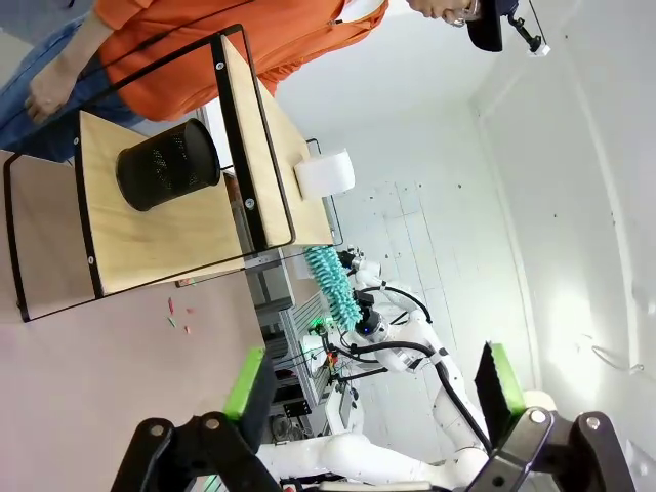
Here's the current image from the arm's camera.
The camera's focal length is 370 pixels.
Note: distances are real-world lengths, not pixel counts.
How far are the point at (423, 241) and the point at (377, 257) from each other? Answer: 0.481 m
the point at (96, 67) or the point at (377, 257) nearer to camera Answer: the point at (96, 67)
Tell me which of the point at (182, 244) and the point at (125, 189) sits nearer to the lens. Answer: the point at (125, 189)
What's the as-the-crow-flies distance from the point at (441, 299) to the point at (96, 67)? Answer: 3.483 m
